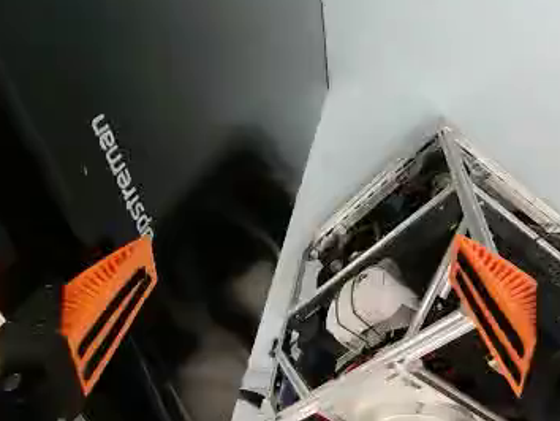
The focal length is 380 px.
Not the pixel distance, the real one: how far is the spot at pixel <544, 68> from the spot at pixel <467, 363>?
Roughly 0.621 m in a straight line.

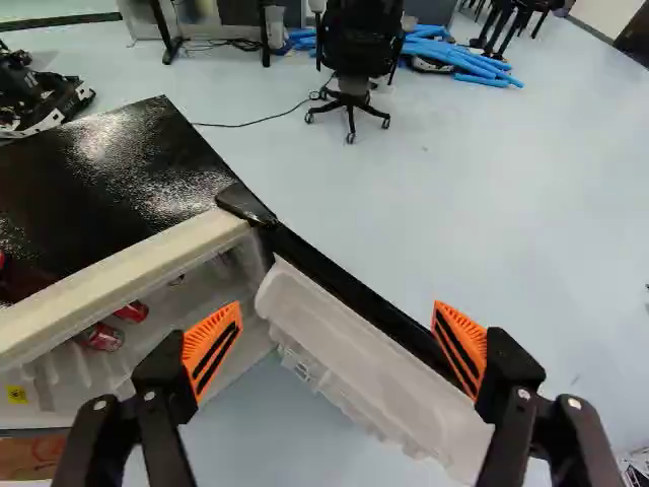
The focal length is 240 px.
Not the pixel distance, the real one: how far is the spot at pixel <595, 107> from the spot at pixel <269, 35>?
Roughly 3.596 m in a straight line.

